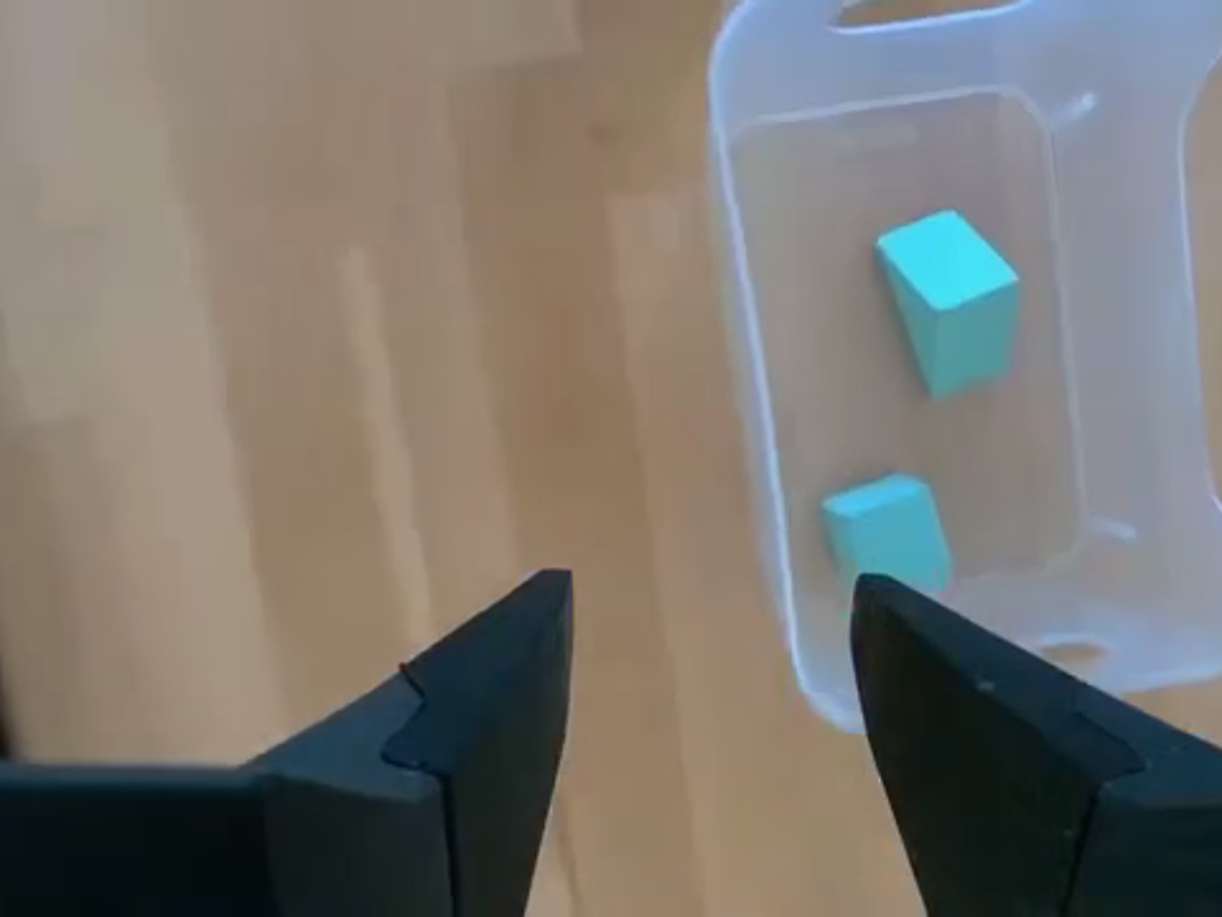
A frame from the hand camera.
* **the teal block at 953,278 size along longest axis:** 6 centimeters
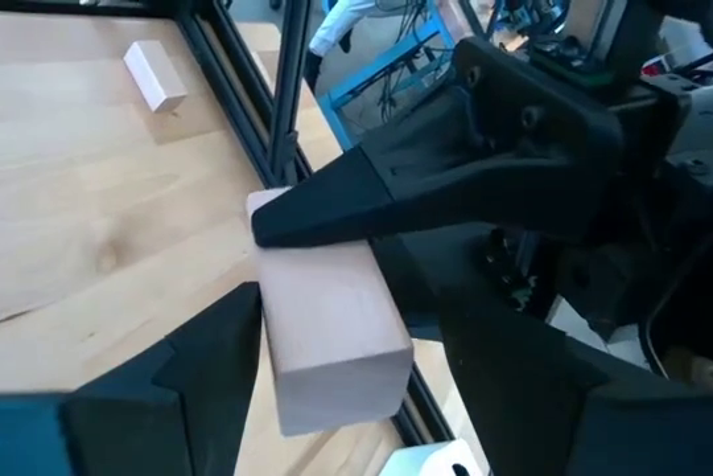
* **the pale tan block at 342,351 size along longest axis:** 4 centimeters
